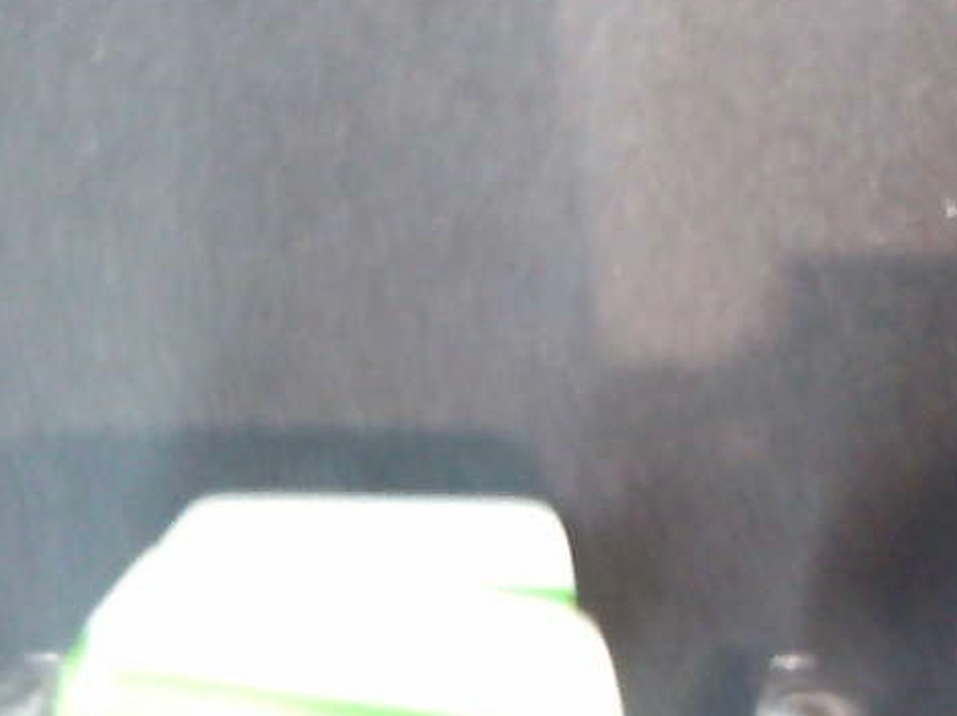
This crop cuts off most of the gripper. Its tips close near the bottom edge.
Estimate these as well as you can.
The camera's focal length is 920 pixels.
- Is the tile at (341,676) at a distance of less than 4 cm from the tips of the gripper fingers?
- Yes
